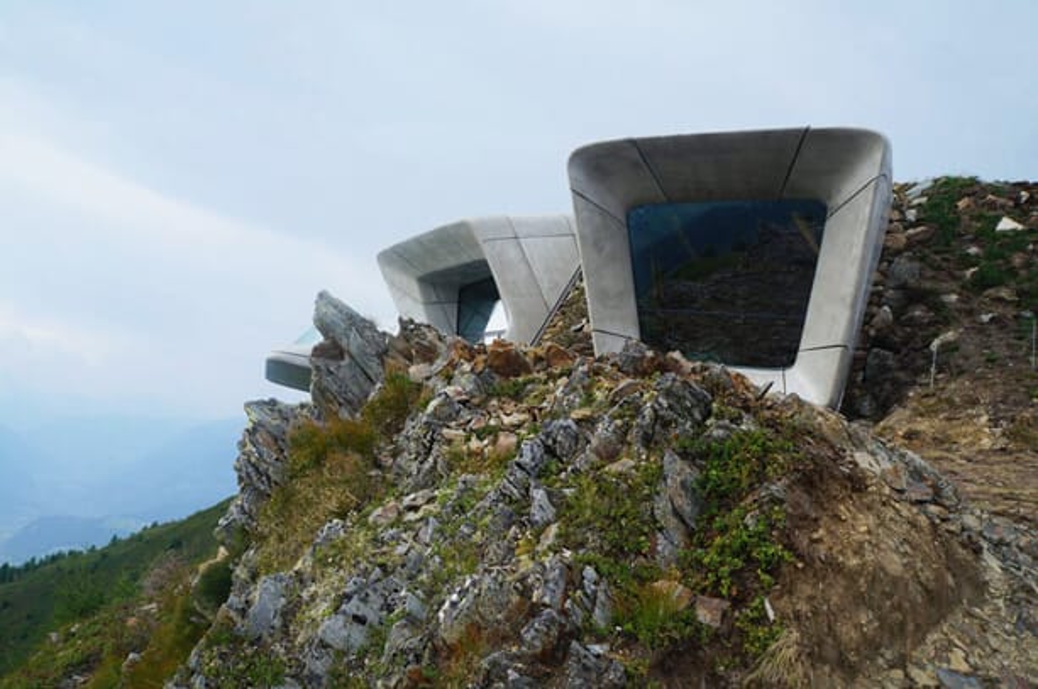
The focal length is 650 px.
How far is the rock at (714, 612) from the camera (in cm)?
509.4
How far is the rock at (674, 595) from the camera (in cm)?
522.7
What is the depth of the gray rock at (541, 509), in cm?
634.4
